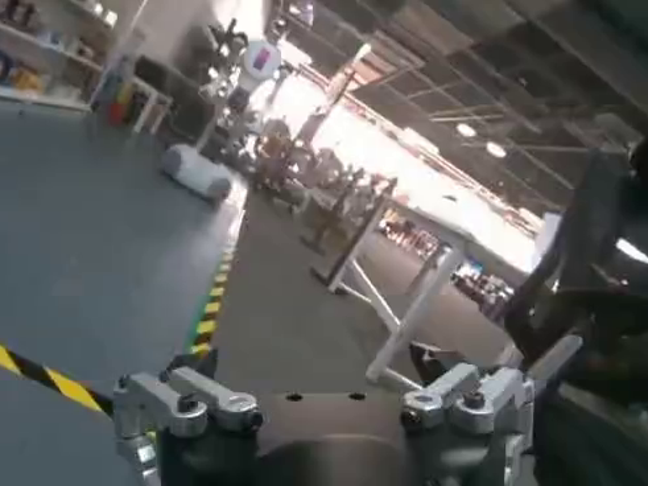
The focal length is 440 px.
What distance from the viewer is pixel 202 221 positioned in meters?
2.970

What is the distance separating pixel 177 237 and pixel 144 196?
1.885 feet

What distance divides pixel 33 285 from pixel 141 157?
300.3cm

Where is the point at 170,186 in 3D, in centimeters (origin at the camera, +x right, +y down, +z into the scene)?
(-123.6, -45.1, 345.7)

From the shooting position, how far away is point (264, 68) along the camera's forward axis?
358.5cm

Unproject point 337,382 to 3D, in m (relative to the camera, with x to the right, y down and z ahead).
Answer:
(0.052, 0.572, 1.793)

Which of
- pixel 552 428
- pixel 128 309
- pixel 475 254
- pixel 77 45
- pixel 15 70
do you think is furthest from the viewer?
pixel 77 45

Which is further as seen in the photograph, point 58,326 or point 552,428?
point 58,326

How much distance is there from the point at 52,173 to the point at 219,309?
112.6cm

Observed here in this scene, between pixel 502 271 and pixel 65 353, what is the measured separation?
1.527 m

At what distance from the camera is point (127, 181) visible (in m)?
2.774

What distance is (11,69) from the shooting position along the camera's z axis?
2.500 meters

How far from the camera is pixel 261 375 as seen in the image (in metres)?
1.463

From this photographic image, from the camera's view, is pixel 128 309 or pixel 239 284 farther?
pixel 239 284

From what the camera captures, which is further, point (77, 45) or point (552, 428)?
point (77, 45)

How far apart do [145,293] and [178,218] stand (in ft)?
4.152

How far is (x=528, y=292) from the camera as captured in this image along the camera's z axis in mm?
903

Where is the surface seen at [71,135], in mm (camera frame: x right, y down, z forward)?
(-1811, -772, 3028)

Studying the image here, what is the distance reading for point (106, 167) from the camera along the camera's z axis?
9.231ft

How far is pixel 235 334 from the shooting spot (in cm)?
164.2

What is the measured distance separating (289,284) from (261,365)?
1.255 metres

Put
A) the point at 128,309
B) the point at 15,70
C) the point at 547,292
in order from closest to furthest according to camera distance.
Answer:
the point at 547,292
the point at 128,309
the point at 15,70

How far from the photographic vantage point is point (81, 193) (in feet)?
6.733
